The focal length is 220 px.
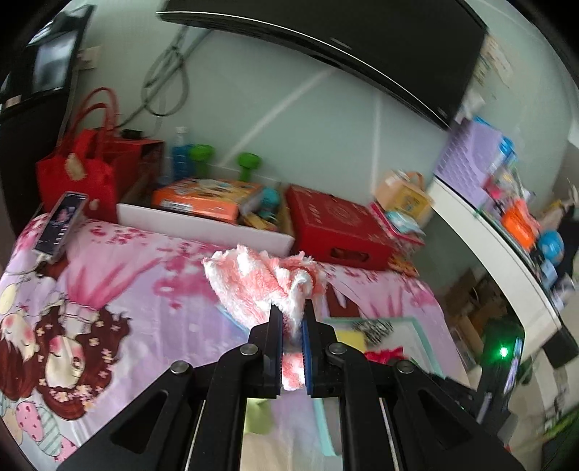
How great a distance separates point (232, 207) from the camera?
43.7 centimetres

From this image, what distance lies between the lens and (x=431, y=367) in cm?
35.5

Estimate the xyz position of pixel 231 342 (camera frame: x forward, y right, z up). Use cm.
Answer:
(30.2, -8.5, -13.8)

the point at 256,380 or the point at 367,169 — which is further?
the point at 367,169

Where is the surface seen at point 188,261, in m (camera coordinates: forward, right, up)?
(0.382, -0.184, -0.023)

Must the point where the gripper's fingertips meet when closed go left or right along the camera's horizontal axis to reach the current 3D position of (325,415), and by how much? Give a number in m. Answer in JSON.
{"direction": "right", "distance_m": 0.054}

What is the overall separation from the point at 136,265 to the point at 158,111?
0.490 meters

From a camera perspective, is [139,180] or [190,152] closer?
[139,180]

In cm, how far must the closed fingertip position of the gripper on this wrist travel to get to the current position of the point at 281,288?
1.5

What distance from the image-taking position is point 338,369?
0.069 m

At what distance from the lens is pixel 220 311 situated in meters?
0.336

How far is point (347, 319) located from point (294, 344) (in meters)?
0.306

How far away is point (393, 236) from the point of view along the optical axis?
0.705 m

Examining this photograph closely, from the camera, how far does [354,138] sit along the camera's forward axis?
0.663 metres

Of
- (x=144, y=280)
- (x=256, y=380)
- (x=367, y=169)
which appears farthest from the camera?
(x=367, y=169)

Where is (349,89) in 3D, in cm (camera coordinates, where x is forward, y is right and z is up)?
(54.5, 19.0, 49.9)

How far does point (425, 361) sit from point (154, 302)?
0.540 m

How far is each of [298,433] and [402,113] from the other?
90.5 cm

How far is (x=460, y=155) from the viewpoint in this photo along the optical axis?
24.04 inches

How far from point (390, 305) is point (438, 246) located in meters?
0.921

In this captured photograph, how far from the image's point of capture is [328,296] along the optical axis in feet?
1.470

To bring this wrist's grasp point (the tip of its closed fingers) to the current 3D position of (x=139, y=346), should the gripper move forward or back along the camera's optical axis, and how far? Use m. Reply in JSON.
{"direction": "forward", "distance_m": 0.103}

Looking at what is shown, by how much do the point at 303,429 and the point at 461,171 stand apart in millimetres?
908

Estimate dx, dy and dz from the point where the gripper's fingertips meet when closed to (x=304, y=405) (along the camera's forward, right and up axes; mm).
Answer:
(129, 24, -187)

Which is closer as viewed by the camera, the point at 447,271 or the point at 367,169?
the point at 367,169

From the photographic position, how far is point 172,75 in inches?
17.04

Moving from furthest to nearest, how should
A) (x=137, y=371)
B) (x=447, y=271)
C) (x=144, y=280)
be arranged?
(x=447, y=271), (x=144, y=280), (x=137, y=371)
